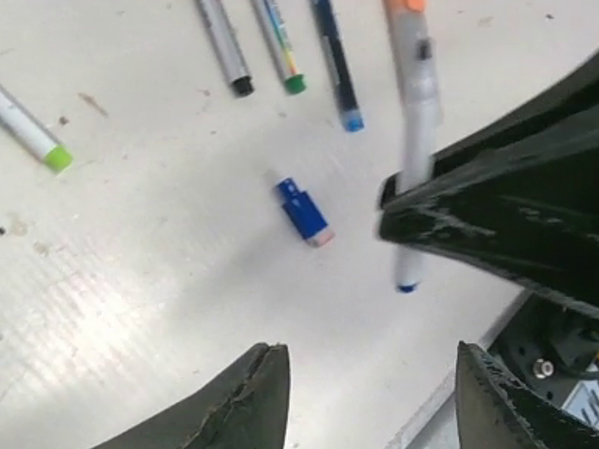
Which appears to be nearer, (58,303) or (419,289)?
(58,303)

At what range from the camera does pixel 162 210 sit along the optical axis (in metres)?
0.305

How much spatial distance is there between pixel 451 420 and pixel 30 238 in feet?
0.819

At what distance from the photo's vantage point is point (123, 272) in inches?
11.40

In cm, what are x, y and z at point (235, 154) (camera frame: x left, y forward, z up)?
(3.2, 33.0, 3.6)

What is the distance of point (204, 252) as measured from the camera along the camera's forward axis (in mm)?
310

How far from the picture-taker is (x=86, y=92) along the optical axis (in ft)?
0.991

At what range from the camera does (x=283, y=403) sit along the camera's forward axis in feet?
0.458

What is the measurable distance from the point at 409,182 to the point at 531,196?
37mm

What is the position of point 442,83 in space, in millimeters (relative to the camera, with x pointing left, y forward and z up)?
(-97, 415, 96)

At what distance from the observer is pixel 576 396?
41.4 centimetres

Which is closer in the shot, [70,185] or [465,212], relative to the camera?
[465,212]

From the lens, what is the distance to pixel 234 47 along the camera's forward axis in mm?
334

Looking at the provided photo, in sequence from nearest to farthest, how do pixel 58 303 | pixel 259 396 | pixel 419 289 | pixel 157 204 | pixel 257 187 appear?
pixel 259 396, pixel 58 303, pixel 157 204, pixel 257 187, pixel 419 289

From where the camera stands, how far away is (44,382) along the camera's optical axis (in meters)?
0.263

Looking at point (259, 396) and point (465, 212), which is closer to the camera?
point (259, 396)

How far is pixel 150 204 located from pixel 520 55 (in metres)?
0.312

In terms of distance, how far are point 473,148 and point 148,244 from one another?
6.67 inches

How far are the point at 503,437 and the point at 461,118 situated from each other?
35.5 centimetres

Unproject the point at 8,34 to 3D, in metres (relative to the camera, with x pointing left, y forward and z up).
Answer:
(0.127, 0.292, 0.083)

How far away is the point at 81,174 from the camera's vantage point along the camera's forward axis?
0.958 ft

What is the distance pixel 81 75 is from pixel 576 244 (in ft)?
0.771

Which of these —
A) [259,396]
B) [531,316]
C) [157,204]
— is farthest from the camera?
[531,316]
